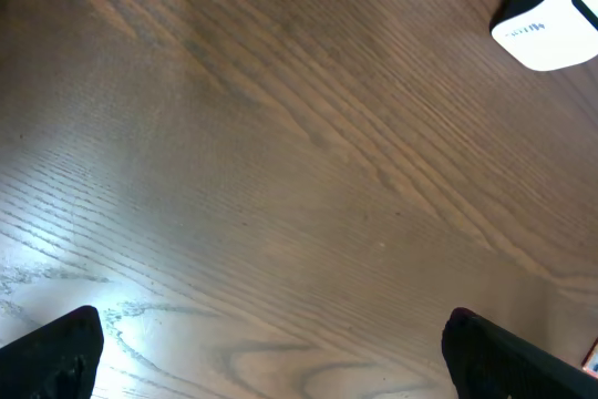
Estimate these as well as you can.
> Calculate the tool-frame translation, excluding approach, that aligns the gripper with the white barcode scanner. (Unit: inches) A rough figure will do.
You point straight at the white barcode scanner after moving 10 inches right and 3 inches up.
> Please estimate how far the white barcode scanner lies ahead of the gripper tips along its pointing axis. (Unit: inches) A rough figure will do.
Along the gripper's pointing direction, the white barcode scanner lies ahead of the fingertips by 11 inches.
